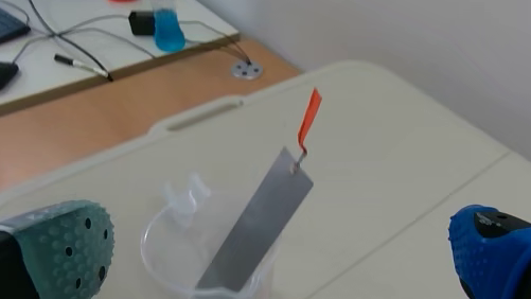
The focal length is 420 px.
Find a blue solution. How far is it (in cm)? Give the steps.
Position in the image: (169, 37)
Endpoints: (169, 10), (169, 51)
Size in the image = 51 − 10 = 41 px
Physical size ≈ 8.9 cm
Depth = focal length × physical size ÷ size in the image = 420 × 8.9 ÷ 41 = 91.2 cm
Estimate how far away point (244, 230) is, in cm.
30.6
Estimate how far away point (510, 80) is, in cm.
62.2
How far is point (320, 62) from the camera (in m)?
0.917
